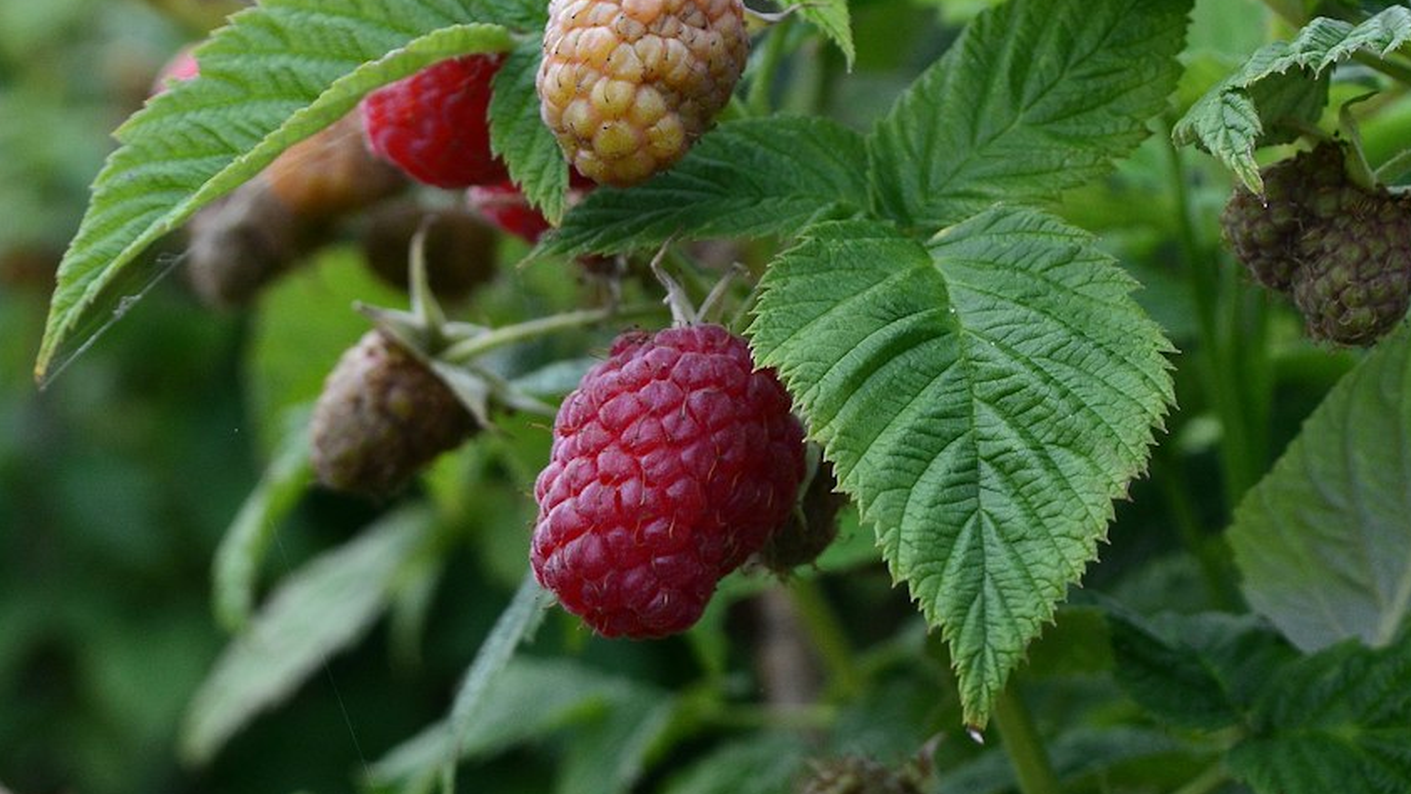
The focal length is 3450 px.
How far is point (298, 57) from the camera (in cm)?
27.5
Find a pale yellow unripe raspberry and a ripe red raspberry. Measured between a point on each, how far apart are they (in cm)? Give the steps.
Pale yellow unripe raspberry: pixel (640, 54), depth ≈ 26.0 cm
Ripe red raspberry: pixel (665, 479), depth ≈ 26.5 cm
Gap across the image ≈ 3.2 cm
Depth gap = 26.5 − 26.0 = 0.5 cm
Straight-line distance = √(gap across the image² + depth gap²) = √(3.2² + 0.5²) = 3.2 cm
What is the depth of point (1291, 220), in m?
0.27
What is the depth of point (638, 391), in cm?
27.1
